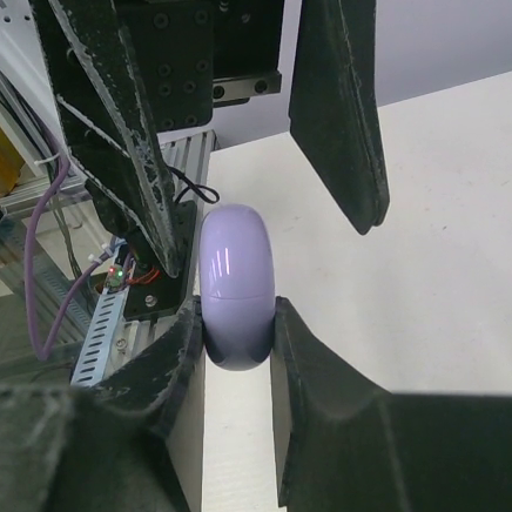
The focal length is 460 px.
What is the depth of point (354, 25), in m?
0.14
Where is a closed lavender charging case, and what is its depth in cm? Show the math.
Pixel: (235, 262)
Opposite edges: (237, 203), (237, 370)
Size in pixels = 370 - 203 = 167 px
Real size ≈ 4.7 cm
Distance from the camera = focal length × real size / size in pixels = 460 × 4.7 / 167 = 12.9 cm
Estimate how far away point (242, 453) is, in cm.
35.3
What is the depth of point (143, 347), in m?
0.47
